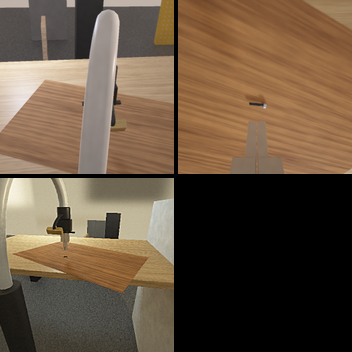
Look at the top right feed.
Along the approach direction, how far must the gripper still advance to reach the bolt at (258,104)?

about 1.5 in

